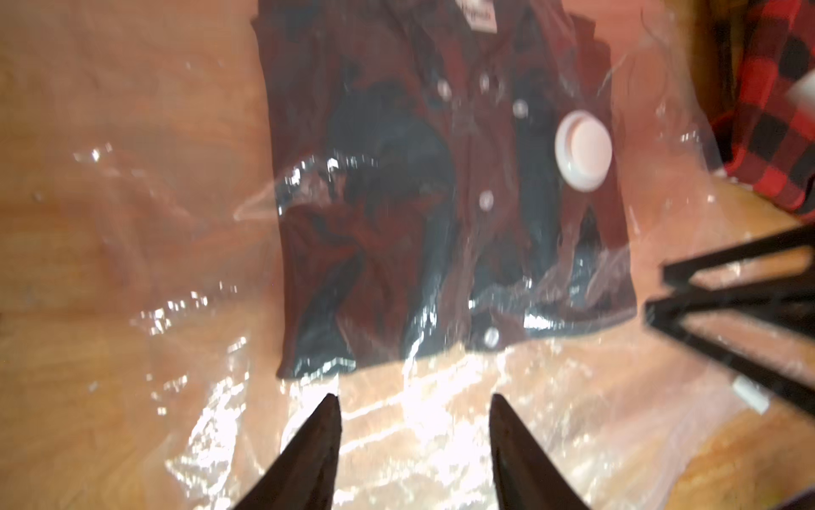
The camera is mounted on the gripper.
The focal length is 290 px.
gripper translation to the white round valve cap at (584, 149) ... 118 millimetres to the right / 56 millimetres up / 139 millimetres forward.
the dark shirt at (442, 241) left or right of hand ... Right.
end effector to the dark shirt at (442, 241) axial ... 95 millimetres.
